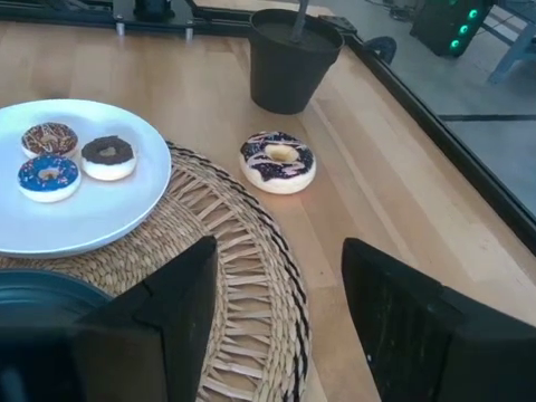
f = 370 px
To centre the brown drizzled donut near x=107, y=151 in the photo, should the brown drizzled donut near x=107, y=151 be slid right or left, as seen from the camera? Right
After a vertical cut through the gripper's center, which piece, left or right, should I keep to get rid of the brown drizzled donut near x=107, y=151? Right
